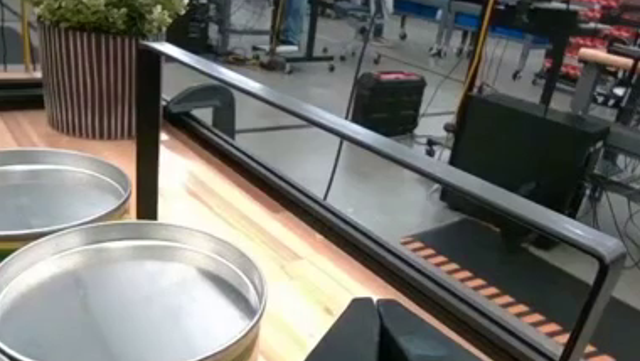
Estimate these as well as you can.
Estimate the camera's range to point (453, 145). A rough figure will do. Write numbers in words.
Two hundred sixty-five centimetres.
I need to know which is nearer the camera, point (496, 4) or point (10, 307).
Point (10, 307).
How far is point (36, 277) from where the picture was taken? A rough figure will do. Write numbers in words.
Fourteen centimetres.
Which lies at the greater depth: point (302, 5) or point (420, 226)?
Point (302, 5).
